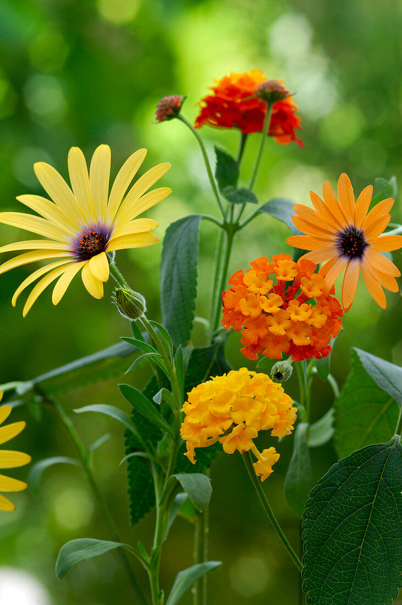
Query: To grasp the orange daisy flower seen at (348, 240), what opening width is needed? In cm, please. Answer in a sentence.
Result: The span of the orange daisy flower seen at (348, 240) from edge to edge is 4.6 cm.
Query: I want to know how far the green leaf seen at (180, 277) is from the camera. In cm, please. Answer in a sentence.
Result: The z-distance from the camera to the green leaf seen at (180, 277) is 32.3 cm.
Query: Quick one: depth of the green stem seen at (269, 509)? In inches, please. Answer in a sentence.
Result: Looking through the camera, the green stem seen at (269, 509) is about 10.8 in away.
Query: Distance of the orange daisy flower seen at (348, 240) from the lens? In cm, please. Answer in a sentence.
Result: The orange daisy flower seen at (348, 240) sits 28.1 cm from the camera.
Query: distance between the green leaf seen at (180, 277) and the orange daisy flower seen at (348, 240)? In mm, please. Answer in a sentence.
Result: Between the green leaf seen at (180, 277) and the orange daisy flower seen at (348, 240), the distance is 72 mm.
